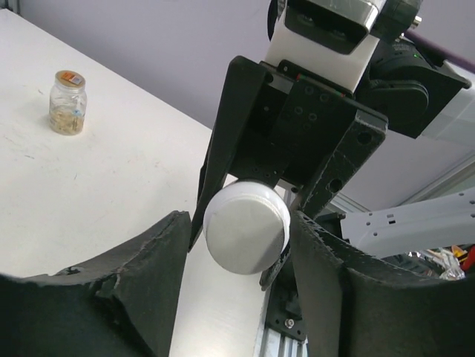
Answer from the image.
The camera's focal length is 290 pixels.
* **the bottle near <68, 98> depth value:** 42.9 centimetres
